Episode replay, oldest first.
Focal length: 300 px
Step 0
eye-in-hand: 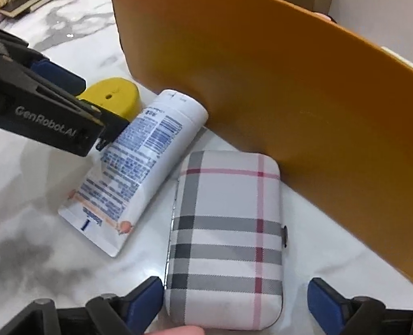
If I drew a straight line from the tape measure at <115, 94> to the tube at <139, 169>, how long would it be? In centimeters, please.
7.5

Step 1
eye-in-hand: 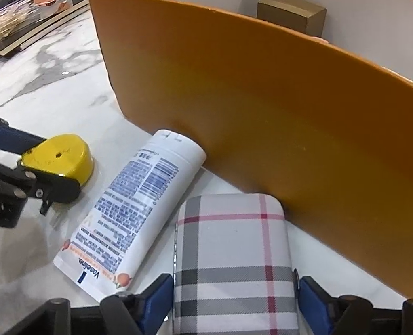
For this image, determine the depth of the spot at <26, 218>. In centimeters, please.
19.4

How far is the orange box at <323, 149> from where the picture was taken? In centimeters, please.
12.1

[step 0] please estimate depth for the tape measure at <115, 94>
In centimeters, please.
21.9

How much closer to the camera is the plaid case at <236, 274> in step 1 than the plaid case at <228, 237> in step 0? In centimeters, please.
2.5

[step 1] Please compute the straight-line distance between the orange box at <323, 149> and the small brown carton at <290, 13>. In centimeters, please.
19.3

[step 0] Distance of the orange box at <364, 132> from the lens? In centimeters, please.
11.8

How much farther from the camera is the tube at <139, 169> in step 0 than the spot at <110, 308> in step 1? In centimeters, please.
9.8

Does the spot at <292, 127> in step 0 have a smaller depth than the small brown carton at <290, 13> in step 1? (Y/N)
Y.

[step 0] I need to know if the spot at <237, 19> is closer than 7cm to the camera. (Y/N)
N.

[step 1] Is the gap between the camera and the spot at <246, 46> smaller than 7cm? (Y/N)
N.

